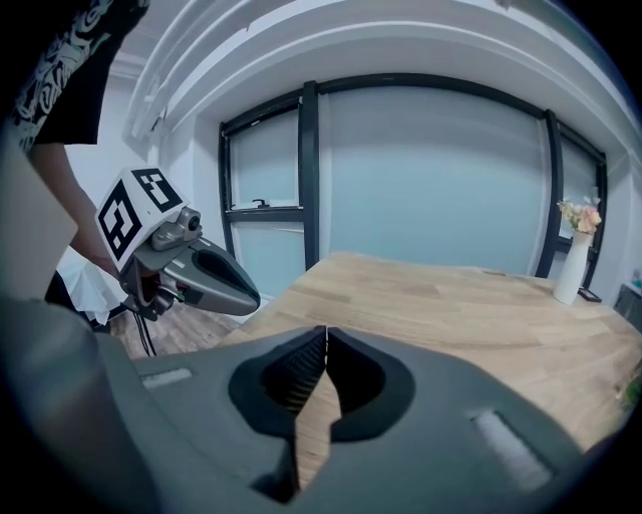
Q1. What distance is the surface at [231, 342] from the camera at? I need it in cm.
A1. Approx. 21.1cm

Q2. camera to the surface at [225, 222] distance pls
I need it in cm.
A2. Approx. 131.7cm

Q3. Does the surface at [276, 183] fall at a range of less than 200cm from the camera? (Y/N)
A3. Y

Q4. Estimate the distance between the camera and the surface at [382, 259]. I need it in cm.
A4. Approx. 59.2cm

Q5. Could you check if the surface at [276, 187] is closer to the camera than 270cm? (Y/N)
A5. Y

